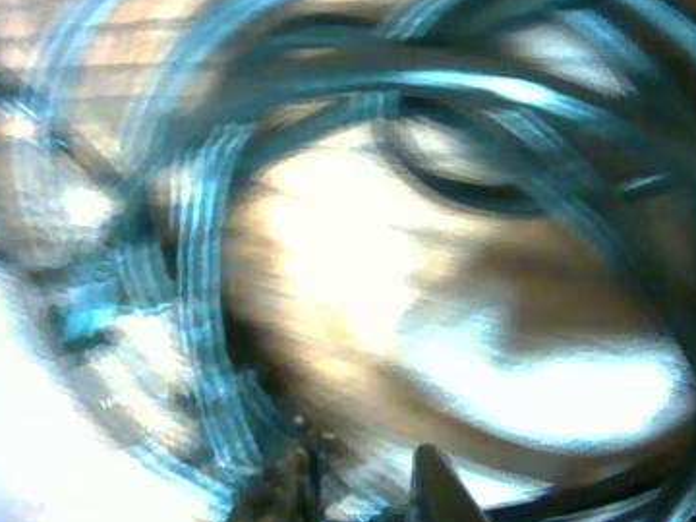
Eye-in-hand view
What's the distance from my viewpoint to pixel <474, 118>?
8.1 centimetres
Pixel <209, 115> or pixel <464, 519>: which one is nearer the camera?
pixel <464, 519>
Which is nearer to the camera, would you say: pixel <466, 47> or pixel <202, 173>?
pixel <466, 47>
How far away from the viewer does pixel <551, 140> sit?
7.8 centimetres
